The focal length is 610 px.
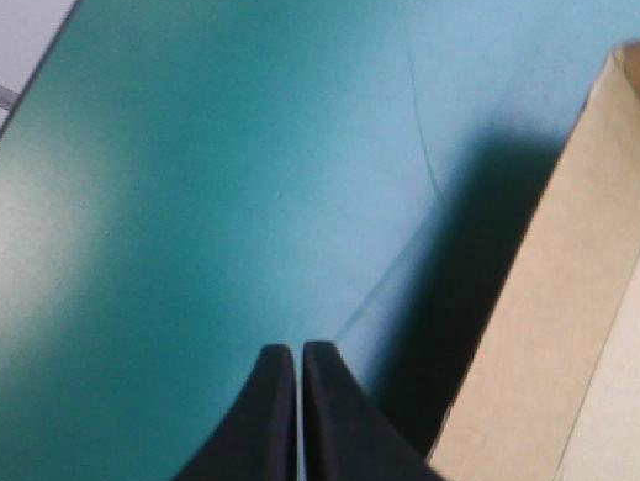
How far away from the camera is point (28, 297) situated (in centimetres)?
25.6

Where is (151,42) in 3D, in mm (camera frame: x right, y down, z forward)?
(-77, -90, 274)

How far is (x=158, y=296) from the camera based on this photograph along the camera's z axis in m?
0.27

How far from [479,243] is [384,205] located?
0.05 meters

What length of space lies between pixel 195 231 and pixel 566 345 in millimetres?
175

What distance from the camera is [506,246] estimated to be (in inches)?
11.76

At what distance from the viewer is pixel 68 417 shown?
0.26 meters

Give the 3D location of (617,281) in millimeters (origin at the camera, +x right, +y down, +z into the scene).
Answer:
(143, 20, 305)

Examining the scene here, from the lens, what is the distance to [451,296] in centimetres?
29.2

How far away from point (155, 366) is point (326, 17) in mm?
180

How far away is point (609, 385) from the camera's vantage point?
0.30m

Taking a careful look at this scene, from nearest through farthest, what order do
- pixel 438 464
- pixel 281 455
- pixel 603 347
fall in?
pixel 281 455 < pixel 438 464 < pixel 603 347

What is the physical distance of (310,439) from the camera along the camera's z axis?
0.10 m

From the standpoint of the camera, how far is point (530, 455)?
280mm

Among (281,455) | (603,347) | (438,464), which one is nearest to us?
(281,455)

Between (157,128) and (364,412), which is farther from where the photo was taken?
(157,128)

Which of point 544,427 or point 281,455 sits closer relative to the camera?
point 281,455

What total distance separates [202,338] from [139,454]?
54 millimetres

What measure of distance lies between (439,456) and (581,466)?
10.7cm

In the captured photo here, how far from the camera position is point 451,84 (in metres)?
0.30

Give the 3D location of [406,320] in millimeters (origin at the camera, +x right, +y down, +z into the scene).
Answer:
(40, 37, 288)

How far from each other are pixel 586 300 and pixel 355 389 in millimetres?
224

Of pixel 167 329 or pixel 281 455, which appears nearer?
pixel 281 455
